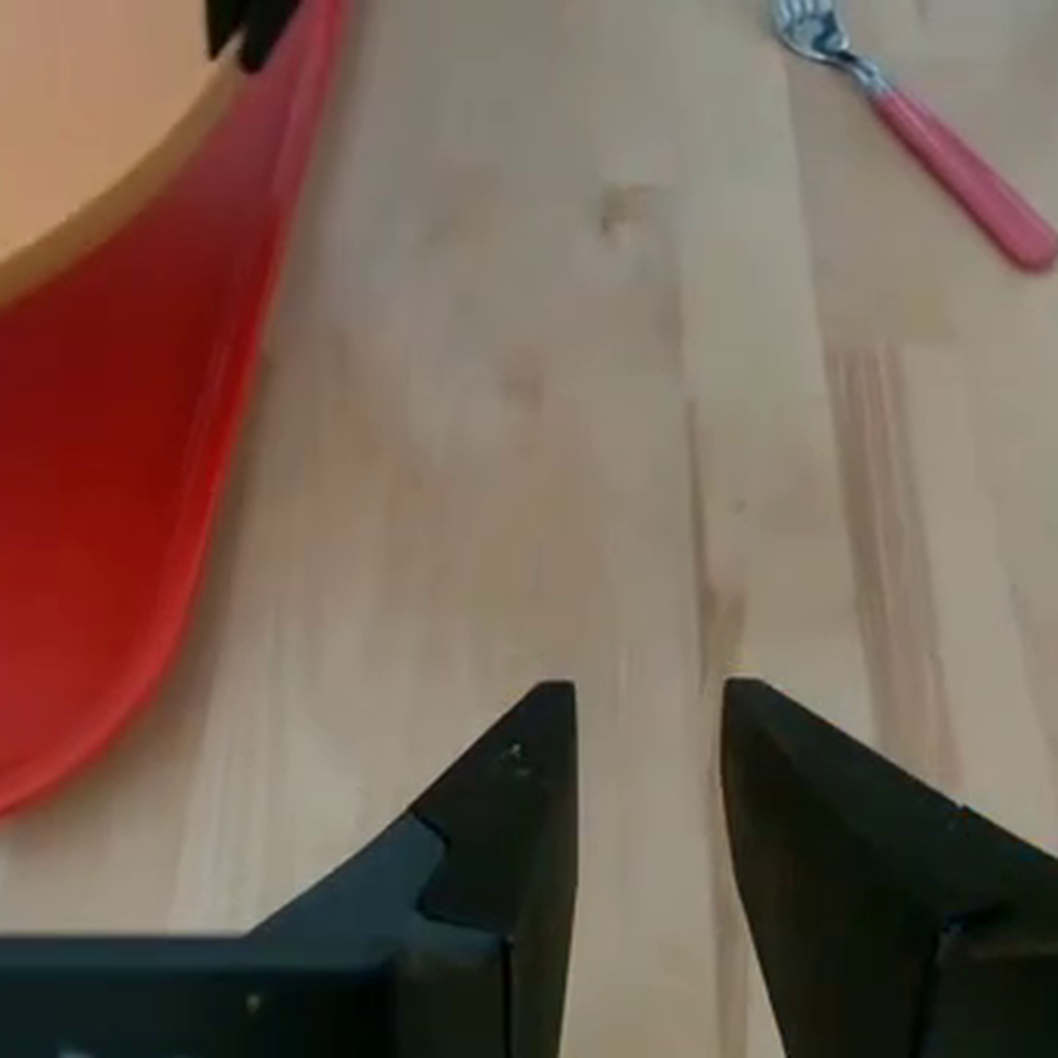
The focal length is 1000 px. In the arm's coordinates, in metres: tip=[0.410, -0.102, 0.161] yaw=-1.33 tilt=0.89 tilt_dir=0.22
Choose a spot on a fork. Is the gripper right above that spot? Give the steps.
Fork: at (964, 179)
Where the gripper would land: (589, 972)
Gap right in the picture ≈ 0.144 m
Gap up in the picture ≈ 0.271 m
Picture right, in the arm's axes = (cos(yaw), sin(yaw)) = (cos(-1.33), sin(-1.33)) = (0.238, -0.971)
Picture up, in the arm's axes = (-sin(yaw), cos(yaw)) = (0.971, 0.238)
Move = gap right × picture right + gap up × picture up = 0.144 × (0.238, -0.971) + 0.271 × (0.971, 0.238) = (0.297, -0.075) m
Target = tip + move = (0.410, -0.102) + (0.297, -0.075) = (0.707, -0.177) m
Distance to move = √(0.297² + (-0.075)²) = 0.306 m
Lined up (within 0.02 m)? 0.306 ≥ 0.02, so no
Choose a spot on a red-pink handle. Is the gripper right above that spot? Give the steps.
Red-pink handle: at (1019, 229)
Where the gripper would land: (589, 972)
Gap right in the picture ≈ 0.159 m
Gap up in the picture ≈ 0.246 m
Picture right, in the arm's axes = (cos(yaw), sin(yaw)) = (cos(-1.33), sin(-1.33)) = (0.238, -0.971)
Picture up, in the arm's axes = (-sin(yaw), cos(yaw)) = (0.971, 0.238)
Move = gap right × picture right + gap up × picture up = 0.159 × (0.238, -0.971) + 0.246 × (0.971, 0.238) = (0.277, -0.096) m
Target = tip + move = (0.410, -0.102) + (0.277, -0.096) = (0.687, -0.198) m
Distance to move = √(0.277² + (-0.096)²) = 0.293 m
Lined up (within 0.02 m)? 0.293 ≥ 0.02, so no
